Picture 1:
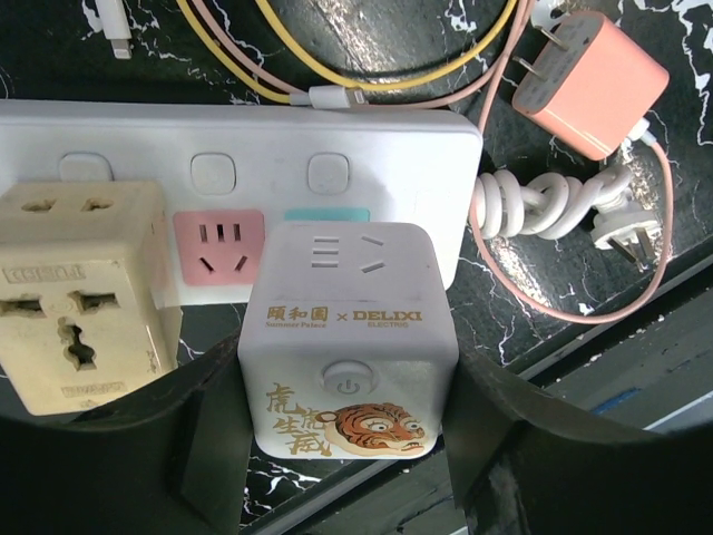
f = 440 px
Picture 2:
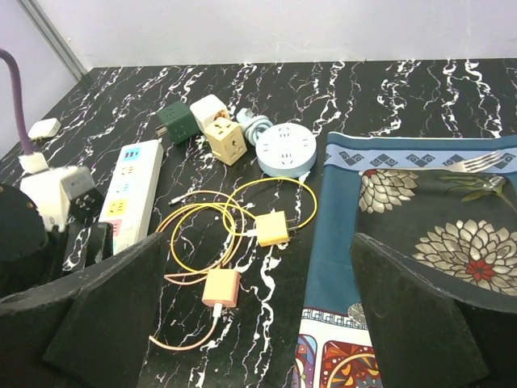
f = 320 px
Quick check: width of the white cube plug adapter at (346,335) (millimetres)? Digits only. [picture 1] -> 52
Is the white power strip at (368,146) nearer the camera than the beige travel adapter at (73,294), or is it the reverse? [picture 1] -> beige travel adapter
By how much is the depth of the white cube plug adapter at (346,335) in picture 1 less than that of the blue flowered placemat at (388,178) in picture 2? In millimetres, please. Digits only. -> 353
